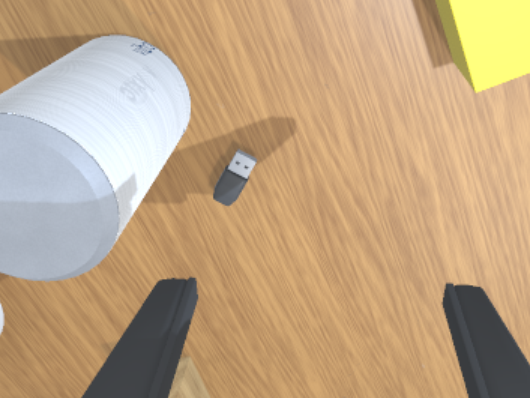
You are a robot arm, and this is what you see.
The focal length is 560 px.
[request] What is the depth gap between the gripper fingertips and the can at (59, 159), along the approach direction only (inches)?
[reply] Around 2.1 in to go.
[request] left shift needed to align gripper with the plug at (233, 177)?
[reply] Yep
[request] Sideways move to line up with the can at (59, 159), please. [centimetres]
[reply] Something like 8.5 cm left.
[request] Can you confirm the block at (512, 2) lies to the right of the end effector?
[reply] Yep
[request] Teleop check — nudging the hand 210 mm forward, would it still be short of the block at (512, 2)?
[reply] Nope
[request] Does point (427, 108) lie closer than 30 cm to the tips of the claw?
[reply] Yep
